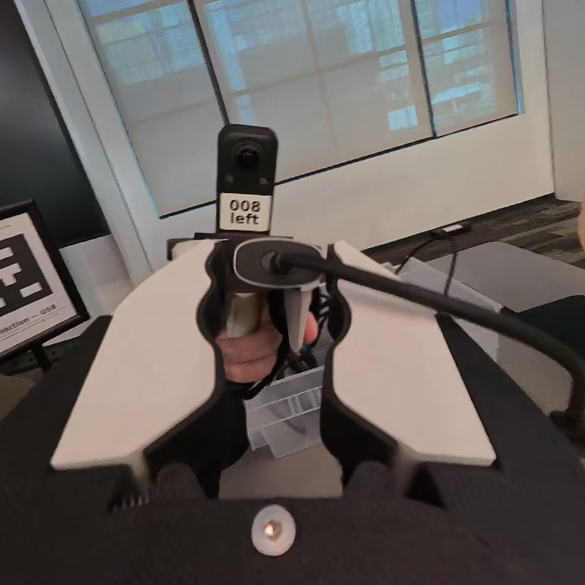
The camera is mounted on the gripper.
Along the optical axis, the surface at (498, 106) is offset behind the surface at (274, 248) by 2.84m.
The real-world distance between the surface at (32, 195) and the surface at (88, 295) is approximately 1.49m.
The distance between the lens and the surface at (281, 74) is 2.66m.
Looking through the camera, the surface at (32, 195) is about 1.29m away.
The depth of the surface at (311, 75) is 2.69m.
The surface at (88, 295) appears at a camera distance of 2.64m.
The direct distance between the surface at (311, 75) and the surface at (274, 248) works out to 3.04m.
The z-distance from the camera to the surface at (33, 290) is 0.84m.
